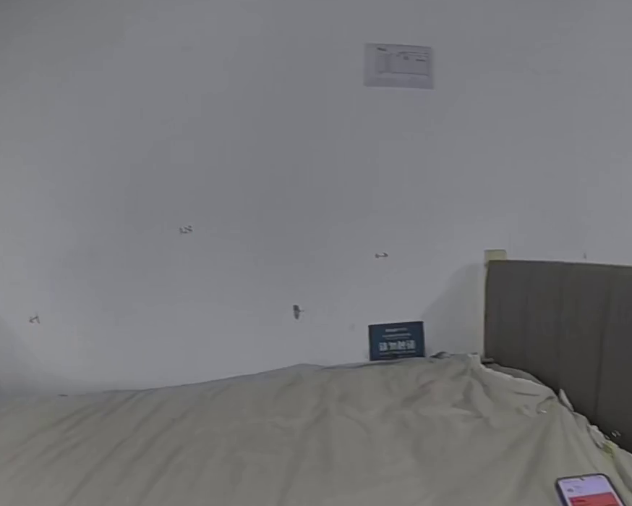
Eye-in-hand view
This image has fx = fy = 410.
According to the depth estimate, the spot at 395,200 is 1.28 m from the camera.
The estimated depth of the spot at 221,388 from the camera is 1.11 m.
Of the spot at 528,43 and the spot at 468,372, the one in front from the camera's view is the spot at 468,372.
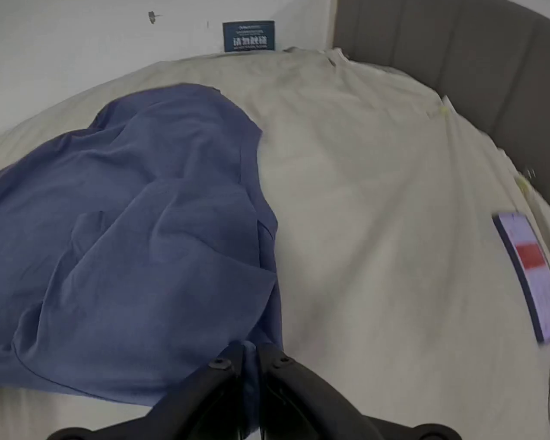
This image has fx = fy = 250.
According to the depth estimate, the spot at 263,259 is 0.16 m from the camera.
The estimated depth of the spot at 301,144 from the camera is 0.27 m.
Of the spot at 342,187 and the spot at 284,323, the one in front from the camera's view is the spot at 284,323.
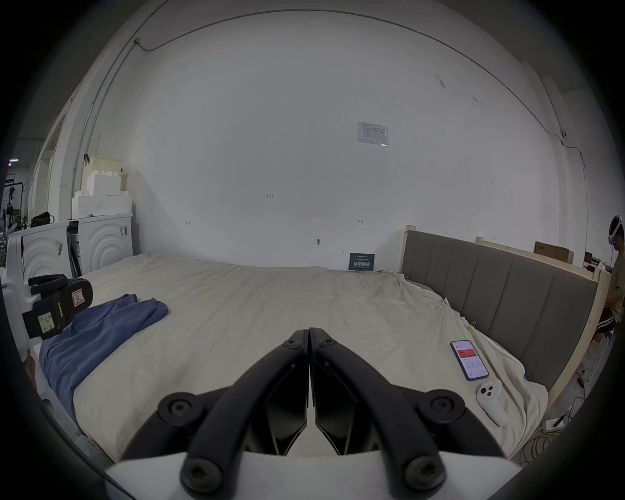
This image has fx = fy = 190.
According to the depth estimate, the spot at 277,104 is 1.03 m from the camera.
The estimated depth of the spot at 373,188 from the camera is 1.15 m.
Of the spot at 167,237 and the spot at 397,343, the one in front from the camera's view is the spot at 397,343.
